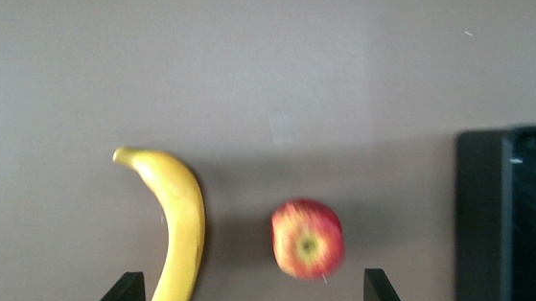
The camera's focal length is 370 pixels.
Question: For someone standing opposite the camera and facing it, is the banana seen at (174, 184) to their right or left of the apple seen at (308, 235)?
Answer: right

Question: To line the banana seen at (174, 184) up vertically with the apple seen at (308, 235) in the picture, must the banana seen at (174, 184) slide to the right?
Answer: yes

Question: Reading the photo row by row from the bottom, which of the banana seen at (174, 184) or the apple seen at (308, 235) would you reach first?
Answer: the apple

